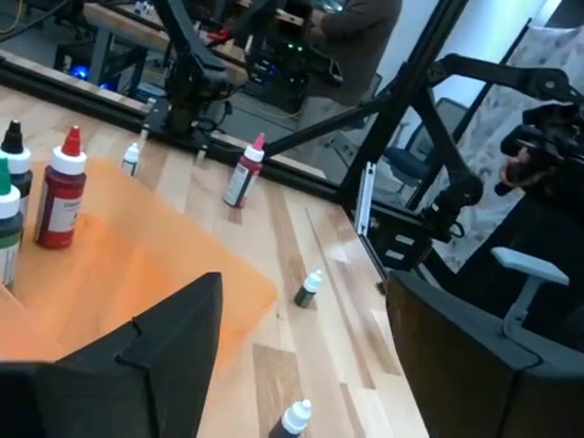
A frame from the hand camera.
Depth of the spot at <144, 68> minus depth of the spot at <471, 256> in meters? A rough figure will do.
=> roughly 0.7 meters
How far away does the spot at <378, 265> sit from the point where this was shot in meters? A rough figure will do.
=> roughly 0.7 meters
Which of these is closer to the viewer: the spot at <475, 102> or the spot at <573, 51>?
=> the spot at <573, 51>
Find the depth of the spot at <247, 315>. [meters] A rough figure will do.
=> roughly 0.4 meters
What's the length of the vector from the spot at <475, 102> to the spot at <144, 68> in meters? A rough figure will do.
=> roughly 2.9 meters
Camera distance of the spot at <444, 276> in meters? A rough figure will do.
=> roughly 2.9 meters
